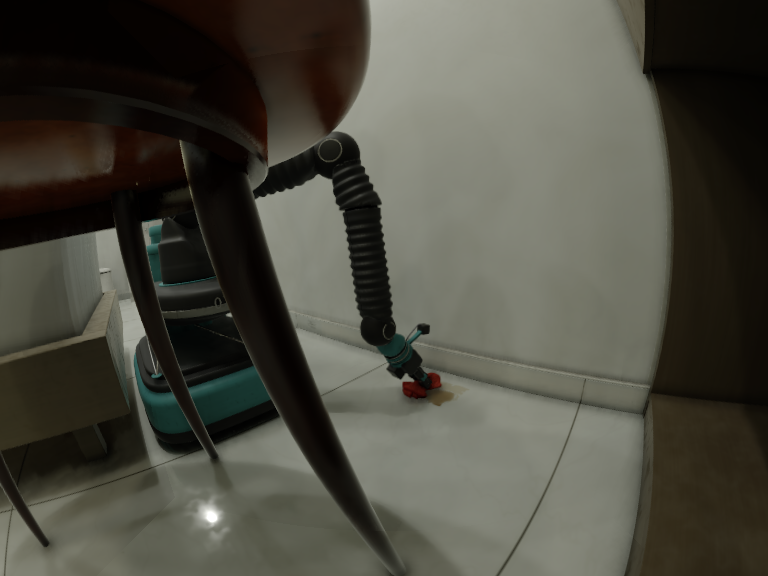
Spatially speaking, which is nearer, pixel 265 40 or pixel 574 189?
pixel 265 40

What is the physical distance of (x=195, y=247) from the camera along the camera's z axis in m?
0.633

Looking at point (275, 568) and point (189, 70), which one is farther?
point (275, 568)

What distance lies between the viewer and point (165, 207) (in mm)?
349

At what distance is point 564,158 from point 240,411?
0.926m

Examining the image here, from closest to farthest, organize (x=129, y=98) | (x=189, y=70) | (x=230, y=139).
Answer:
(x=129, y=98)
(x=189, y=70)
(x=230, y=139)

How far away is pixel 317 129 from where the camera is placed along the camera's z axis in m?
0.248

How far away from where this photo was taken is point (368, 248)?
60.7cm

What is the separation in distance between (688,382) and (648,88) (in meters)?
0.634

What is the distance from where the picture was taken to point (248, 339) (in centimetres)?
18.7

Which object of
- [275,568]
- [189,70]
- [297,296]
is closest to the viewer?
[189,70]

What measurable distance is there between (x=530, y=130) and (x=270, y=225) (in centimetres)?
125.2

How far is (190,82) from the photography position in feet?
0.284

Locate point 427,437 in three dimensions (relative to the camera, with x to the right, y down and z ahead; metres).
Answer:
(0.092, 0.315, 0.597)

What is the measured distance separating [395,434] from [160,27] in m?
0.699

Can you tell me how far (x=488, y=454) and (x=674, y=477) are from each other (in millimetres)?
357

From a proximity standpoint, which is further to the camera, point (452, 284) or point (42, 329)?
point (452, 284)

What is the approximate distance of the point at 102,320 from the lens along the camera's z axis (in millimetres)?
510

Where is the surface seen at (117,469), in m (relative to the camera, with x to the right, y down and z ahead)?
(-0.582, 0.396, 0.412)

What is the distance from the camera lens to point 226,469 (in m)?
0.490

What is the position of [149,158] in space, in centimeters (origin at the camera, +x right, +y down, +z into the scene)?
(-22.7, -12.5, 22.1)

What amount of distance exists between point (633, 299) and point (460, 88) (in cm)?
67.1

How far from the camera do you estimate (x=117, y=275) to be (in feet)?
8.217
